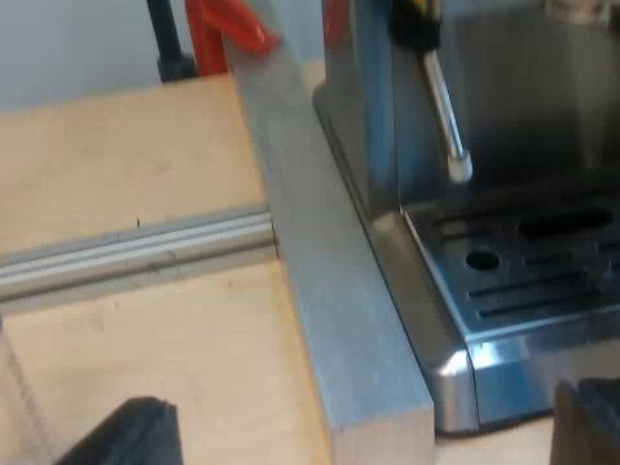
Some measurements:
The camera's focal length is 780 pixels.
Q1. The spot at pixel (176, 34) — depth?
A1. Around 91.8 centimeters

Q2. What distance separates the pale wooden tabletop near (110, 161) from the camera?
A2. Around 63.9 centimeters

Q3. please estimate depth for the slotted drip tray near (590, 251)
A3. Around 41.7 centimeters

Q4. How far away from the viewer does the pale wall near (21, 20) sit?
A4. Around 114.1 centimeters

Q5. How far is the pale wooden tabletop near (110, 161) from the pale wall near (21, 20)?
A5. Around 60.8 centimeters

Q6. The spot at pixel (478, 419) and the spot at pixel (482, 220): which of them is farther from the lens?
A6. The spot at pixel (482, 220)

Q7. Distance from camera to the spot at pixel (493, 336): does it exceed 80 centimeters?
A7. No

